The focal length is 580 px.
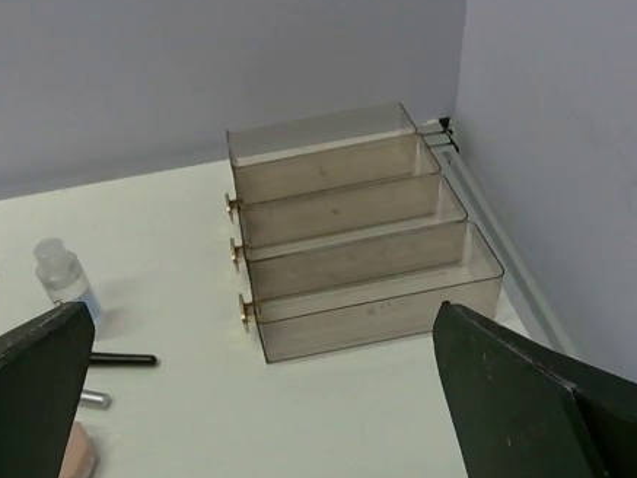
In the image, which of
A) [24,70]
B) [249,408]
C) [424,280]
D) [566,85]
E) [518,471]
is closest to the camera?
[518,471]

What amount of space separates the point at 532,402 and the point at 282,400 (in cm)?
43.3

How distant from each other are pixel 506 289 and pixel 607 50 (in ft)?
0.780

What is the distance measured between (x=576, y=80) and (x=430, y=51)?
274mm

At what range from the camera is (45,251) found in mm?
508

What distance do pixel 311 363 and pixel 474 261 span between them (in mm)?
195

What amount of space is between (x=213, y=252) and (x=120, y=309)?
122 millimetres

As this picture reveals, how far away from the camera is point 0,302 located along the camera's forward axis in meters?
0.616

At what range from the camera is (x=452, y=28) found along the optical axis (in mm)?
754

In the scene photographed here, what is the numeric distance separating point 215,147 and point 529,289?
454 millimetres

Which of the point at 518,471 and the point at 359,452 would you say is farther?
the point at 359,452

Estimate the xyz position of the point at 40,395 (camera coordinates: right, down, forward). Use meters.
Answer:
(-0.057, 0.032, 0.112)

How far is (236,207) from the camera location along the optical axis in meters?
0.633

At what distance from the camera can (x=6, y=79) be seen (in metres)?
0.685

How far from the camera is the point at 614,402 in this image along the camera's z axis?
0.084m

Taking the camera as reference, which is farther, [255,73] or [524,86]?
[255,73]

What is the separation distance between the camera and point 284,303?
0.585m

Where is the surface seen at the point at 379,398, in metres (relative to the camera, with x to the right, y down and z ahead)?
(0.052, 0.138, 0.505)

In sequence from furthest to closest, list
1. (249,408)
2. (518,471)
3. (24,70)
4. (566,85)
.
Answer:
(24,70)
(566,85)
(249,408)
(518,471)

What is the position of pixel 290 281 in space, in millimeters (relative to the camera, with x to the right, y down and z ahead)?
(-29, 43, 580)

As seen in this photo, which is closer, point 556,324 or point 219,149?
point 556,324

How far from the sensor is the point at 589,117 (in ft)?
1.706

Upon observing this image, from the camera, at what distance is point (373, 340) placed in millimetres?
542
